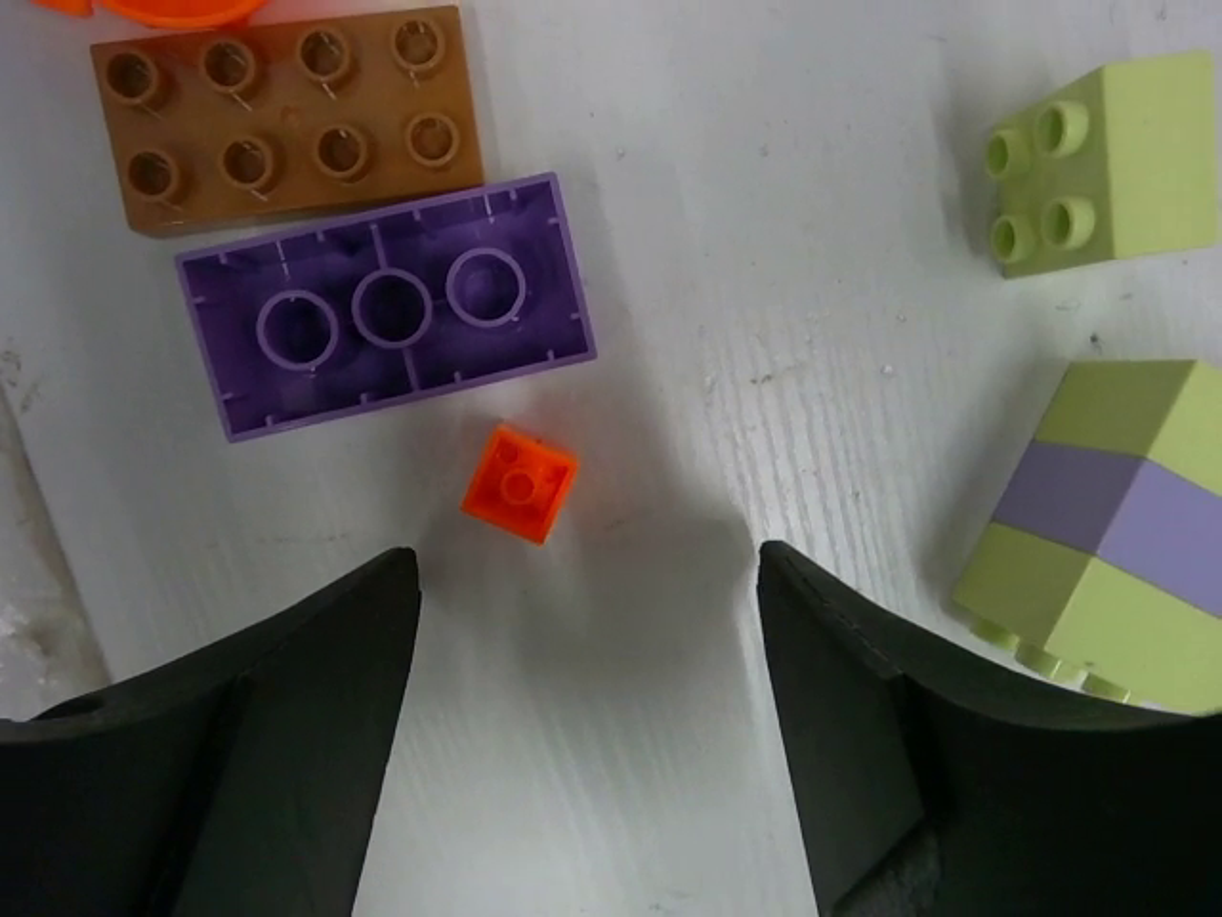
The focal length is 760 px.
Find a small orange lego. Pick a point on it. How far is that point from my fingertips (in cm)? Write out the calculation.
Where the fingertips would meet: pixel (588, 562), depth ≈ 14.9 cm
Small orange lego: pixel (524, 476), depth ≈ 13.2 cm
Forward = object depth - fingertip depth = 13.2 - 14.9 = -1.7 cm
Right of the fingertips ≈ -1.1 cm
Down from the fingertips ≈ -1.7 cm
Total distance = √(forward² + right² + down²) = √((-1.7)² + (-1.1)² + (-1.7)²) = 2.6 cm
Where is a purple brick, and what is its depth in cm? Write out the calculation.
Location: (401, 304)
Edges: (203, 348), (576, 264)
Size in pixels = √((576 - 203)² + (348 - 264)²) = 382 px
Actual size ≈ 6.3 cm
Depth = focal length × actual size / size in pixels = 760 × 6.3 / 382 = 12.5 cm
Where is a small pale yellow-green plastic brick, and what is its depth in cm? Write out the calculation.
Location: (1104, 170)
Edges: (1089, 74), (1117, 256)
Size in pixels = √((1117 - 1089)² + (256 - 74)²) = 184 px
Actual size ≈ 3.0 cm
Depth = focal length × actual size / size in pixels = 760 × 3.0 / 184 = 12.4 cm
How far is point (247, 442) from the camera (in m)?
0.147
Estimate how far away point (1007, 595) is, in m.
0.147
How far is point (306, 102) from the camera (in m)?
0.131
